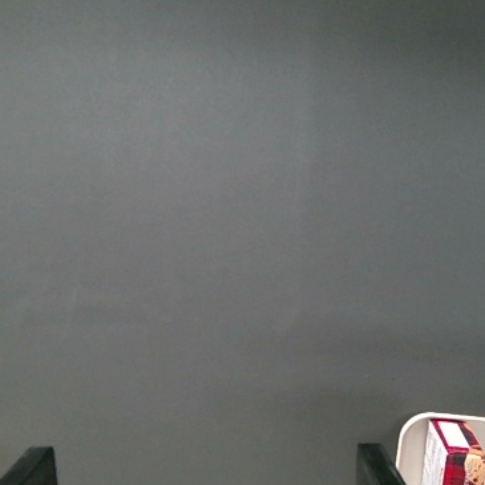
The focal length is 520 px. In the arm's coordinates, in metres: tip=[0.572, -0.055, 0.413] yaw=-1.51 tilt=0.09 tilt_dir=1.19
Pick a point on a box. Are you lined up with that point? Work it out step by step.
Box: at (453, 463)
Where the gripper would land: (257, 281)
Error right in the image ≈ 0.196 m
Error up in the image ≈ -0.173 m
Image right, in the arm's axes = (cos(yaw), sin(yaw)) = (cos(-1.51), sin(-1.51)) = (0.061, -0.998)
Image up, in the arm's axes = (-sin(yaw), cos(yaw)) = (0.998, 0.061)
Move = error right × image right + error up × image up = 0.196 × (0.061, -0.998) + (-0.173) × (0.998, 0.061) = (-0.161, -0.206) m
Goal = tip + move = (0.572, -0.055) + (-0.161, -0.206) = (0.411, -0.261) m
Distance to move = √((-0.161)² + (-0.206)²) = 0.261 m
Lined up (within 0.02 m)? 0.261 ≥ 0.02, so no
